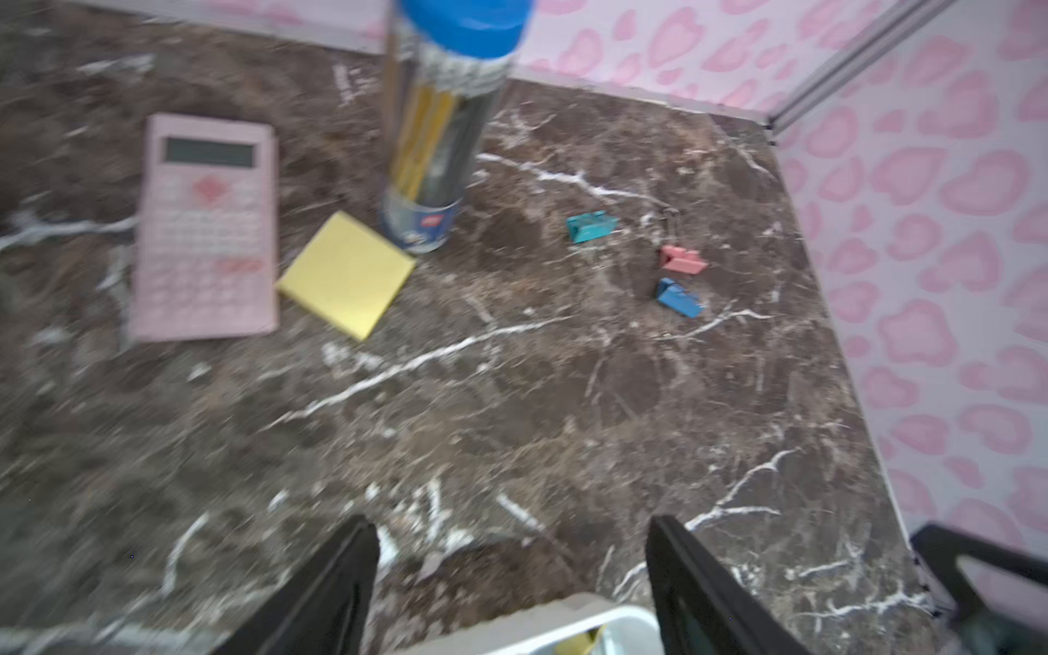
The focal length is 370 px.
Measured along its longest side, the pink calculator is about 16 centimeters.
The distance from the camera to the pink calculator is 26 centimeters.
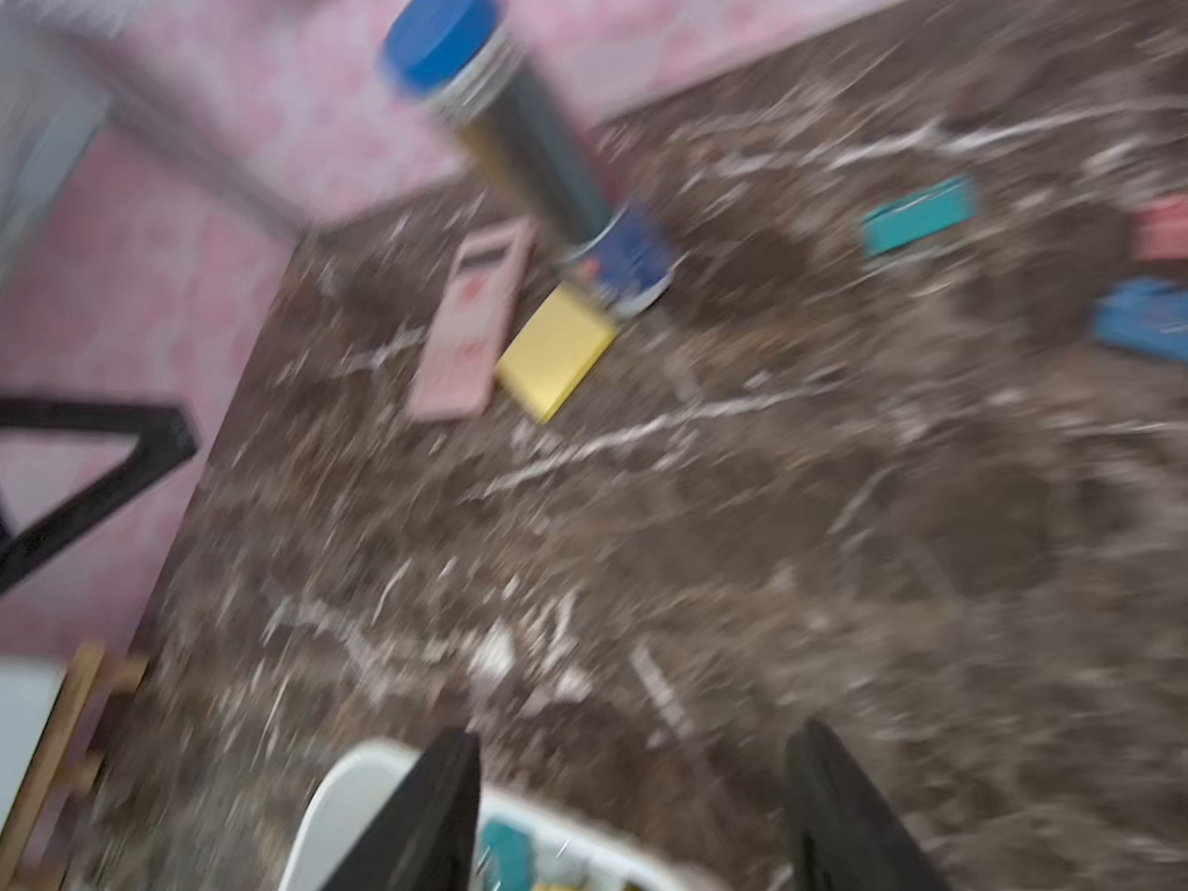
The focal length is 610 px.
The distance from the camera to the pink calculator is 50 centimeters.
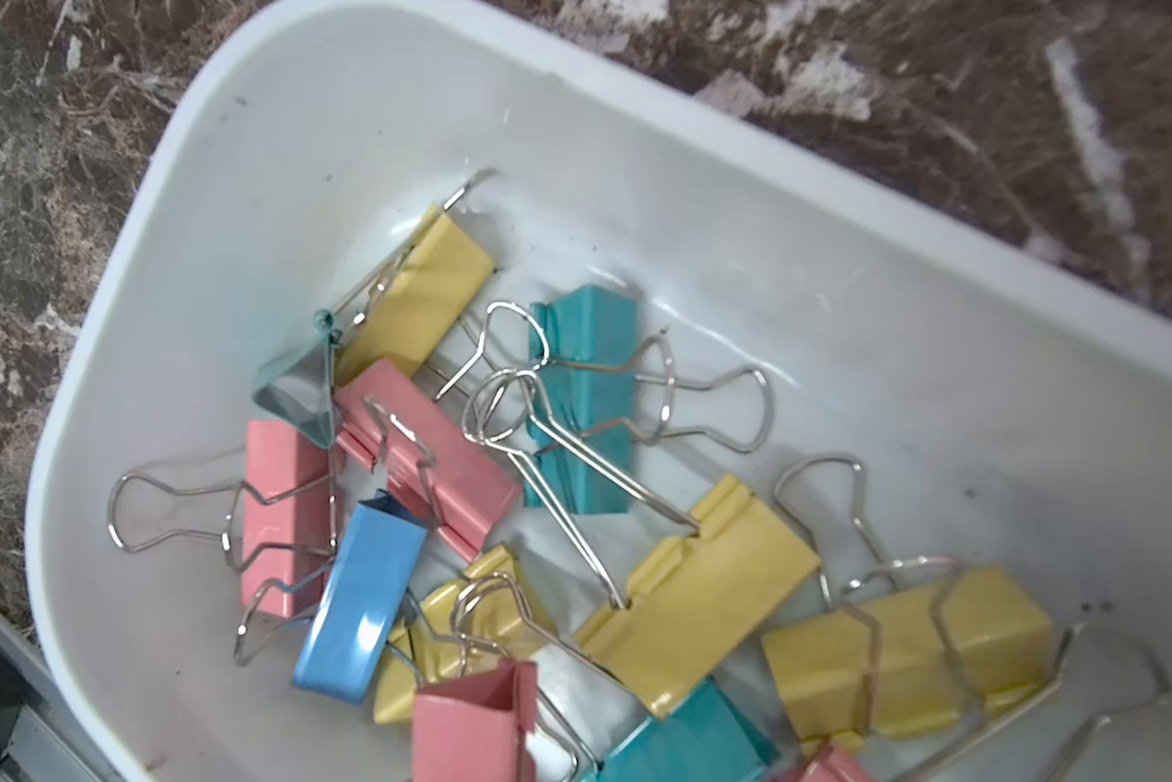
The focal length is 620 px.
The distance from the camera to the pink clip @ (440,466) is 15 centimeters.
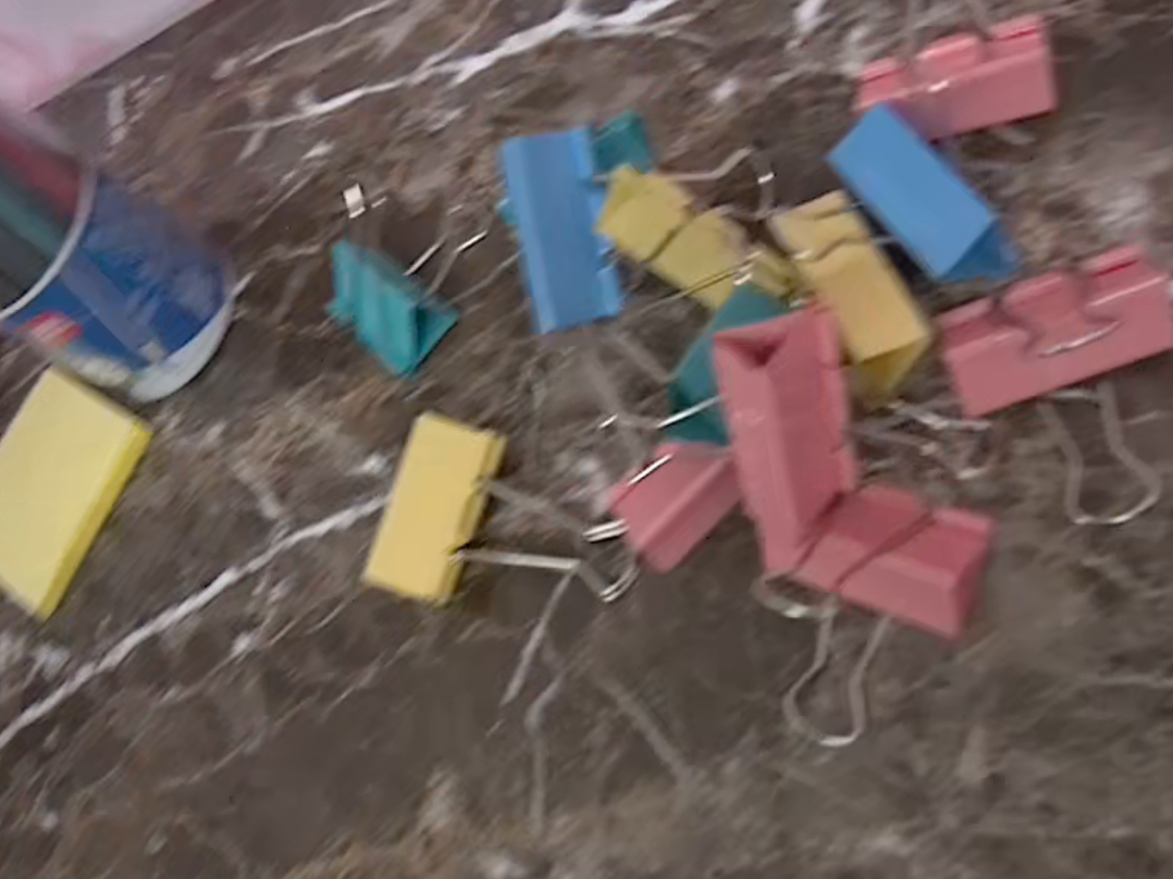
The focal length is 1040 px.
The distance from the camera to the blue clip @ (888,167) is 28 centimeters.
